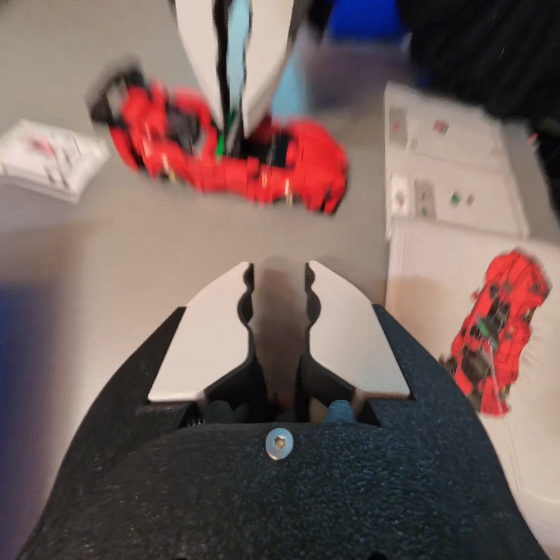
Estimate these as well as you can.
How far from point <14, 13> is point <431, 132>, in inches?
17.6 inches
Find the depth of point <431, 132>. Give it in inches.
9.6 inches
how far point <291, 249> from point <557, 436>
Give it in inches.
7.9 inches
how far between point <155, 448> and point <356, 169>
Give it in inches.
9.2 inches
